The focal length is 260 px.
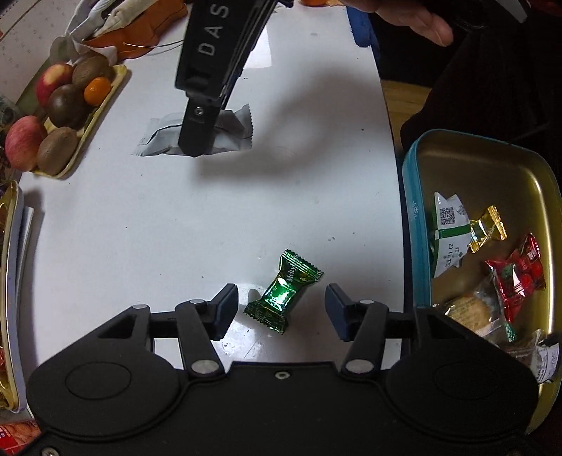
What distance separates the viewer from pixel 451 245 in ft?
0.653

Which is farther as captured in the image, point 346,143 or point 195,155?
point 346,143

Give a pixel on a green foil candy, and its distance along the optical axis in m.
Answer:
(284, 291), 0.189 m

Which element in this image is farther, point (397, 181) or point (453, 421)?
point (397, 181)

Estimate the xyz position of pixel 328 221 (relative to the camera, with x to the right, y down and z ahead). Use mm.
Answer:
(37, -6, 215)

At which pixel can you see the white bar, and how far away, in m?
(234,127), 0.151 m

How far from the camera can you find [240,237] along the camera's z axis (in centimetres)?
21.4

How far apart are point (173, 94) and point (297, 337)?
0.961ft

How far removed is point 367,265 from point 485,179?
20.8 centimetres

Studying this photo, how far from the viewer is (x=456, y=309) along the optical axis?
19.4cm

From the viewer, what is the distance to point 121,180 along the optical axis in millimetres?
237

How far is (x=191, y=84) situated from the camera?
3.50 inches

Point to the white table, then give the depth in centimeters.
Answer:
[175,218], 22.2 centimeters

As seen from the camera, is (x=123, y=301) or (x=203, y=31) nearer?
(x=203, y=31)

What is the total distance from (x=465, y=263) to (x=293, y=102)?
0.809 ft

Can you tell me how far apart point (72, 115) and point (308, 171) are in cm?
31.5

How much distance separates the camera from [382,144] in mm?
233

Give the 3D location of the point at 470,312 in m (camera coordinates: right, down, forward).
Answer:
(0.174, 0.079, 0.189)

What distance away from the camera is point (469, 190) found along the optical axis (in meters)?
0.245

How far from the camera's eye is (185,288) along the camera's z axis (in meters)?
0.204
